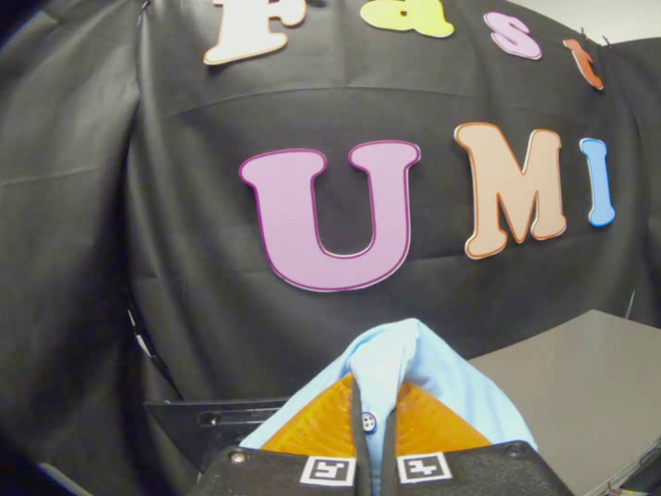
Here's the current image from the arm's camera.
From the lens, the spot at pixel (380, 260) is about 0.55 meters away.
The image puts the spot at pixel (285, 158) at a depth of 0.52 meters.
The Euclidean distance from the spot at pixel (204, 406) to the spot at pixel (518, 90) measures 0.93 meters.
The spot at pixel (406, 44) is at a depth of 0.49 meters.
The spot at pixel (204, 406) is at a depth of 0.31 meters.
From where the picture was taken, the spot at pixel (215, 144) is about 0.50 meters away.
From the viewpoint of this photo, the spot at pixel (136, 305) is 0.49 meters away.
